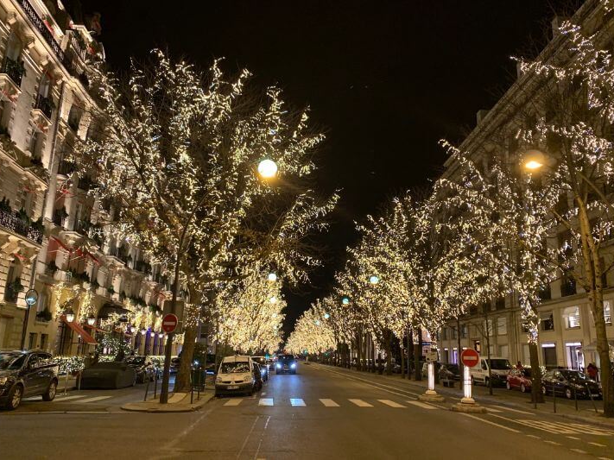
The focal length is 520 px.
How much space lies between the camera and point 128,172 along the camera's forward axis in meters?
21.0

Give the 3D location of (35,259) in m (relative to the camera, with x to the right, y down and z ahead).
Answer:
(-15.14, 1.64, 29.61)

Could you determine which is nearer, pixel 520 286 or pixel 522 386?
pixel 520 286

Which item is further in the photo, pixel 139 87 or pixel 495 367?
pixel 495 367

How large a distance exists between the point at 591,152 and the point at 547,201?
290cm

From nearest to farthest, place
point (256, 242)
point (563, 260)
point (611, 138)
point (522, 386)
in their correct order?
point (611, 138) → point (256, 242) → point (522, 386) → point (563, 260)

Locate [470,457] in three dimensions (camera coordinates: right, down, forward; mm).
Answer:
(2755, 3848, 8784)

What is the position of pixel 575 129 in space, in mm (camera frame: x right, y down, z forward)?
(9010, -3361, 17381)

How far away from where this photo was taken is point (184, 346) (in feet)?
70.2

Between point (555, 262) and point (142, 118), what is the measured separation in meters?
16.5

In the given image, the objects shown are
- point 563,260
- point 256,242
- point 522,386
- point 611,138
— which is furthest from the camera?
point 563,260

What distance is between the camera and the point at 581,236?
18.5 metres

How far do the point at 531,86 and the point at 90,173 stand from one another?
95.6 ft

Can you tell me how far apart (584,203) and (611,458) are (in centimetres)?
1128

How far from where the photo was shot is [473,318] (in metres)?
57.4

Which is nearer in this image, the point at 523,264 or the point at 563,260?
the point at 523,264

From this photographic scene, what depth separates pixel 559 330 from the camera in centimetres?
4122

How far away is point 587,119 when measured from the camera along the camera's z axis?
17341 millimetres

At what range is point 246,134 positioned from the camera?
795 inches

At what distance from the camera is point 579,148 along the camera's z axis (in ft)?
58.6

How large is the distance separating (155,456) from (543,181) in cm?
3067

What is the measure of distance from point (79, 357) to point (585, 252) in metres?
29.0

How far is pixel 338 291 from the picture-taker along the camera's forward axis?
199 feet
